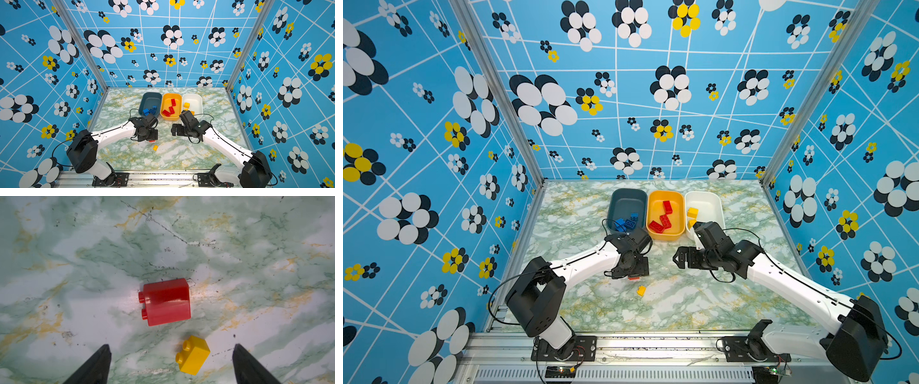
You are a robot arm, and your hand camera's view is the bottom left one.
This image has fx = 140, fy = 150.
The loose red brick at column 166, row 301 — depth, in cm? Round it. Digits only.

12

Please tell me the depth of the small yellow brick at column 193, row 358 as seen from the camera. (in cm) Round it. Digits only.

14

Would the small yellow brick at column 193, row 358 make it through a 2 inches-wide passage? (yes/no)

Yes.

